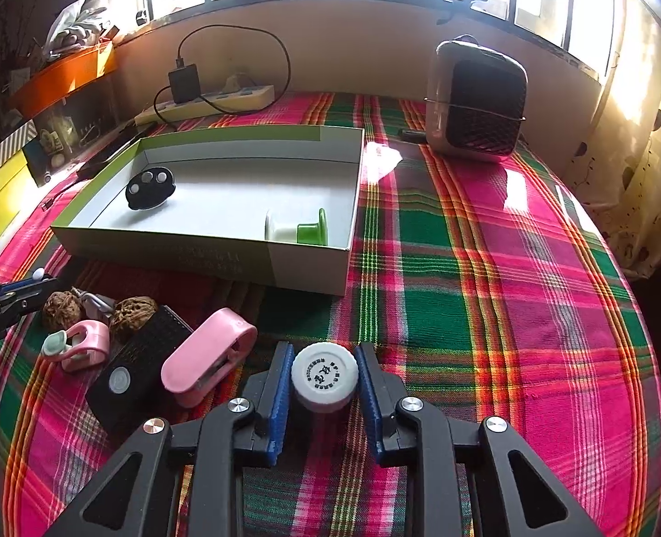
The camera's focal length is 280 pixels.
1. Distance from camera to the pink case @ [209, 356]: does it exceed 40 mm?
yes
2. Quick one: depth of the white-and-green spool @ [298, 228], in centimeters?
It's roughly 14.7 cm from the lens.
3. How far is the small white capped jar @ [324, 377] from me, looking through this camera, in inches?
4.1 in or so.
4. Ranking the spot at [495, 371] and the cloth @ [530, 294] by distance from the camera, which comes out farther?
The farther one is the cloth @ [530, 294].
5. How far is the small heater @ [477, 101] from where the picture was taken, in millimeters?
Roughly 216 mm.
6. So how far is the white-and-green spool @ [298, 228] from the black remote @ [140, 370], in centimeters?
Approximately 10.5 cm.
